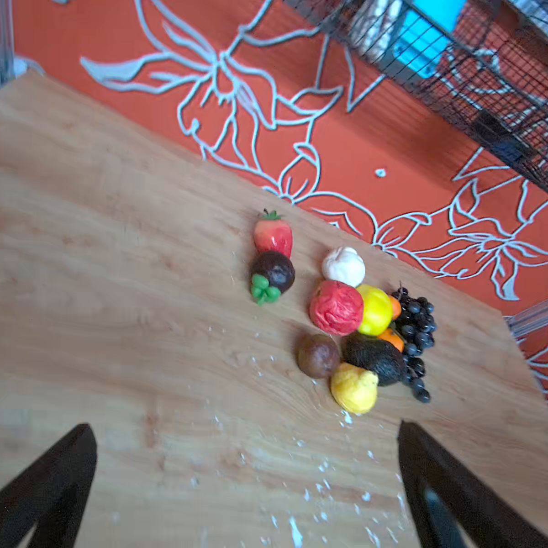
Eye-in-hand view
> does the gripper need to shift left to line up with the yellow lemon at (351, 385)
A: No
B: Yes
A
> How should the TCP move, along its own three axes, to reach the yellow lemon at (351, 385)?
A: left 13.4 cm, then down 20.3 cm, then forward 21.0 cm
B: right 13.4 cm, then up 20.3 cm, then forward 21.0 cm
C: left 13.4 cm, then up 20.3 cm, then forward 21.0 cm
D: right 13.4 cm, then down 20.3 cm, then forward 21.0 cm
D
